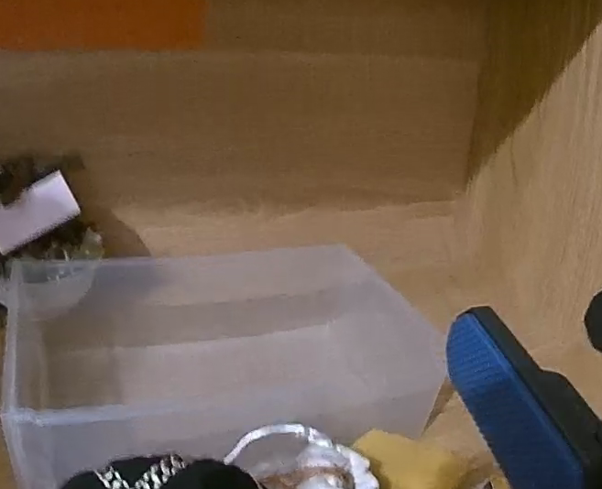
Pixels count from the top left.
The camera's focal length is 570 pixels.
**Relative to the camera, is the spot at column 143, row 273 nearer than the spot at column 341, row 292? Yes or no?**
yes

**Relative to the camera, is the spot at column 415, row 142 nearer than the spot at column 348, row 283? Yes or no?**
no

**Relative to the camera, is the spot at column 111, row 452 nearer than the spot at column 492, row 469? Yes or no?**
yes

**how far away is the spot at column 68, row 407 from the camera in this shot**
13.4 in

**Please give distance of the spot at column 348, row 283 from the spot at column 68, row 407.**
9.0 in

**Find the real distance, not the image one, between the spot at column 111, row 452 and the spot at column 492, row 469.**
9.2 in

